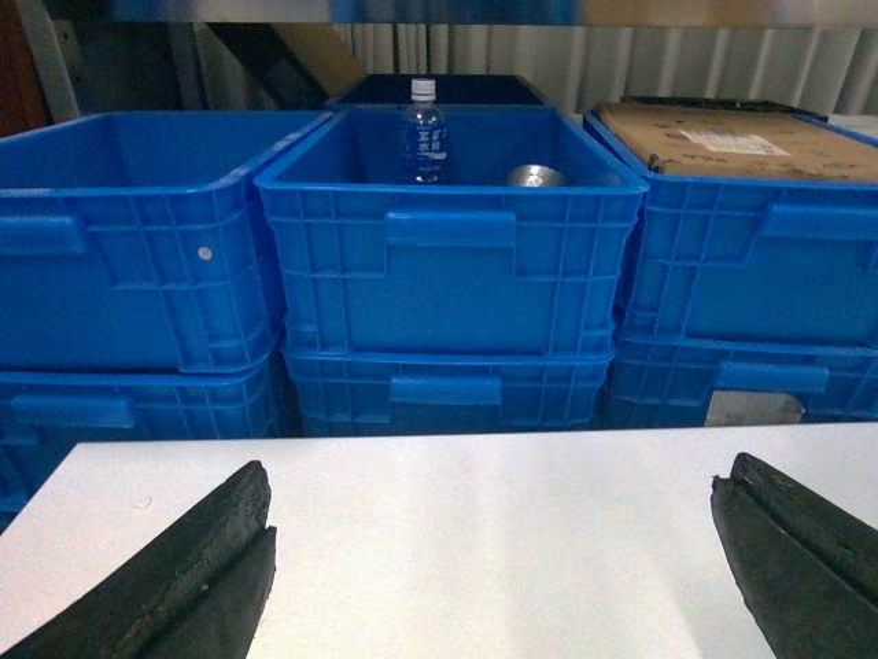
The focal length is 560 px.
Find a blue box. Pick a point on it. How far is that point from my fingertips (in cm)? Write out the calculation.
Where the fingertips would meet: pixel (500, 473), depth ≈ 10.0 cm
Blue box: pixel (471, 267), depth ≈ 46.7 cm
Ahead = object depth - fingertip depth = 46.7 - 10.0 = 36.7 cm
Right of the fingertips ≈ 0.7 cm
Down from the fingertips ≈ -9.0 cm
Total distance = √(ahead² + right² + down²) = √(36.7² + 0.7² + (-9.0)²) = 37.8 cm
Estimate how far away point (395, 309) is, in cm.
49.1
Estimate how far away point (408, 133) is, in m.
0.713
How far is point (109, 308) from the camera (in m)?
0.451
